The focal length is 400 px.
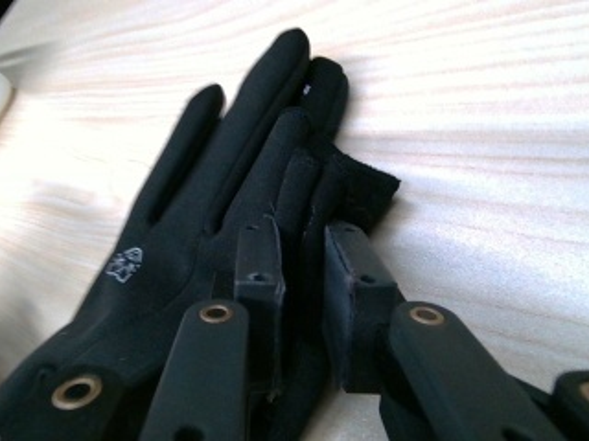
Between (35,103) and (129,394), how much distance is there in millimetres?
356

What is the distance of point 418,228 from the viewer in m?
0.12

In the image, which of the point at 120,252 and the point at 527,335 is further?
the point at 120,252

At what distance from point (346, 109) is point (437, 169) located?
44 mm

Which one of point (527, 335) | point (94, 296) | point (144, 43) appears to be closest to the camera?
point (527, 335)

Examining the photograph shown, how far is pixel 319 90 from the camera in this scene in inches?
5.50

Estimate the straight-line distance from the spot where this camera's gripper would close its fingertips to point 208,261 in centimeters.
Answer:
2.9

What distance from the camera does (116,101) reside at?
0.823 ft

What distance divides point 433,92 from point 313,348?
95 millimetres

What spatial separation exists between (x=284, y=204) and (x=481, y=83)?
0.255 ft

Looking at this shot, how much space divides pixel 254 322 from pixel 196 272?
59 millimetres

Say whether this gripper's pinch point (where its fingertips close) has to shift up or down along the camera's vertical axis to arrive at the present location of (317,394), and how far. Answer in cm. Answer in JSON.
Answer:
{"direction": "down", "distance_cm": 3.3}

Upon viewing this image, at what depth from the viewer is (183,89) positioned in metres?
0.22

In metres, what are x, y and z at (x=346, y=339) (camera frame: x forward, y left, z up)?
(0.075, -0.009, -0.022)

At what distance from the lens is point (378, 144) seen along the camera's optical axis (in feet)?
0.46

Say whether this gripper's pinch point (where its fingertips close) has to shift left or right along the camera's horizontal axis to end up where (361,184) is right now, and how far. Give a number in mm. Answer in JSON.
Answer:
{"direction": "right", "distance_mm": 19}

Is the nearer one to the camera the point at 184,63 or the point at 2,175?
the point at 184,63

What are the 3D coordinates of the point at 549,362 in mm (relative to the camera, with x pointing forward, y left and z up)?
(93, -56, -32)

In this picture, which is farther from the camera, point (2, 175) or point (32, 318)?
point (2, 175)

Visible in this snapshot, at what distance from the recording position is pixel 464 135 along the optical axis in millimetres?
127

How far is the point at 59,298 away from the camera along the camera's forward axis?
0.19 metres

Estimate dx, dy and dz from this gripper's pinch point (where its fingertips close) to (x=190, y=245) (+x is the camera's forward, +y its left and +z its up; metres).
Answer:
(0.021, 0.034, -0.002)

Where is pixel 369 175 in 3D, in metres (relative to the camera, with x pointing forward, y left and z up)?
(0.104, -0.019, 0.011)

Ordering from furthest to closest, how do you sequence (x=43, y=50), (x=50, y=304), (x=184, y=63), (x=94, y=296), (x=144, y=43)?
(x=43, y=50), (x=144, y=43), (x=184, y=63), (x=50, y=304), (x=94, y=296)

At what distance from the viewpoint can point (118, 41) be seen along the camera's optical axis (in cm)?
29.2

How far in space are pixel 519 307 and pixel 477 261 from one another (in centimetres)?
1.5

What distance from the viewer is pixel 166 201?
155 millimetres
